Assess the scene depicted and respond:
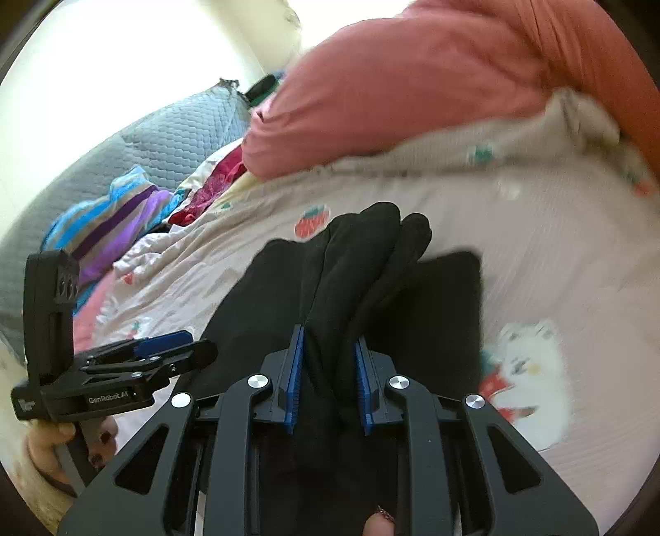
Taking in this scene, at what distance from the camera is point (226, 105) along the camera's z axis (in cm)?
139.4

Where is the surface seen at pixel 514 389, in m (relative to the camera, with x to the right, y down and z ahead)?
(0.115, 0.074, 0.112)

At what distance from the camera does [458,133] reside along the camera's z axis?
269 millimetres

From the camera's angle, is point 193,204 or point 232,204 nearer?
point 232,204

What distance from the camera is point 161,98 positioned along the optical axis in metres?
1.14

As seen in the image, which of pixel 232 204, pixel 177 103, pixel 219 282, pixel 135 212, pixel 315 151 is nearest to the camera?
pixel 219 282

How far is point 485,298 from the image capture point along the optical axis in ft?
0.55

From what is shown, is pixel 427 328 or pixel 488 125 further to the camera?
pixel 488 125

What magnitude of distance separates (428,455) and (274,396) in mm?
51

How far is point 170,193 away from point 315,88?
768mm

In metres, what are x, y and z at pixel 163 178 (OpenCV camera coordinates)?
(-0.815, -0.459, 1.007)

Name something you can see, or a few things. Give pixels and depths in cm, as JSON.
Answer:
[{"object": "black garment", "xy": [351, 280], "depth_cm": 12.2}, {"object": "grey quilted cushion", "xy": [165, 140], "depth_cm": 102.0}]

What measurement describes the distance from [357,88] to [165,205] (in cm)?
79.7

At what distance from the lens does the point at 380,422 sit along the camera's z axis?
0.06 meters

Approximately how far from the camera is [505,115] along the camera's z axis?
0.784 feet

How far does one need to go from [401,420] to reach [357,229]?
0.11 m

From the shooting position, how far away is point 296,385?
83 millimetres

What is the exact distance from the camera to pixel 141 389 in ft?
0.31
